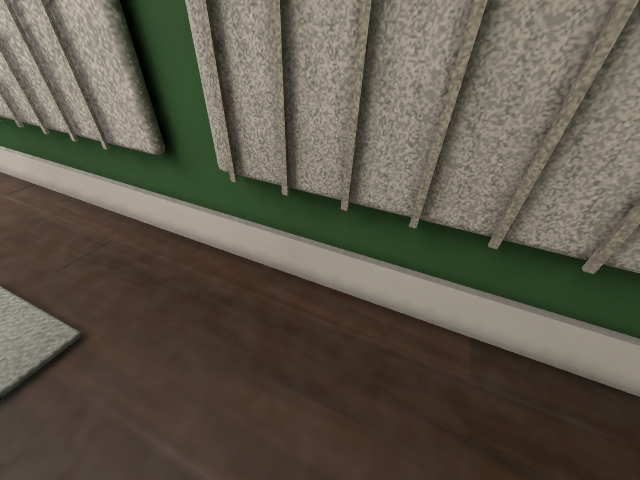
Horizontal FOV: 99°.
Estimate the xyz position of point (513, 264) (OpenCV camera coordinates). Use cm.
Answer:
(28.5, 3.6, 40.0)

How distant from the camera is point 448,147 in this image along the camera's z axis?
1.028 feet

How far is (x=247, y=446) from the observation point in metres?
0.351

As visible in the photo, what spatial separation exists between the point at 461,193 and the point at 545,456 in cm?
36.1

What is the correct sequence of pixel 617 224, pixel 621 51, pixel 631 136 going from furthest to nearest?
1. pixel 617 224
2. pixel 631 136
3. pixel 621 51

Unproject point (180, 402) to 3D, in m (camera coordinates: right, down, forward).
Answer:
(-0.200, 0.233, 0.388)

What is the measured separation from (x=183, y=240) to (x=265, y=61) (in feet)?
1.604

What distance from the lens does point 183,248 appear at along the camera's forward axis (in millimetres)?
655

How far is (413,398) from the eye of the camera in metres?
0.404

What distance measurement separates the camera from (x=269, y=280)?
0.583m

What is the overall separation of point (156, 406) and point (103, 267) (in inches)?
14.45

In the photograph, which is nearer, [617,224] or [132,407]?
[617,224]

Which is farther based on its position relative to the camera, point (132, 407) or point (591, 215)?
point (132, 407)

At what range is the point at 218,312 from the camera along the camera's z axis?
51.3cm

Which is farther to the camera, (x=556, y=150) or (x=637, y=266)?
(x=637, y=266)

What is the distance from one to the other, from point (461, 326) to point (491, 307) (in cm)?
7.0

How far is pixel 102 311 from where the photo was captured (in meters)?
0.505

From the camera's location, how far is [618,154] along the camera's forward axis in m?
0.258

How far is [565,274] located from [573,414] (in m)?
0.209

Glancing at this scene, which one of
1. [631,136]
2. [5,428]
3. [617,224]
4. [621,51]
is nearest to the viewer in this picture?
[621,51]

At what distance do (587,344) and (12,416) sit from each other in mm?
822

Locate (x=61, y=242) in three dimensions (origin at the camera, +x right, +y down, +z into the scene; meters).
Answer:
(-0.625, 0.006, 0.655)

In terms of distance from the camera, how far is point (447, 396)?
0.409 metres
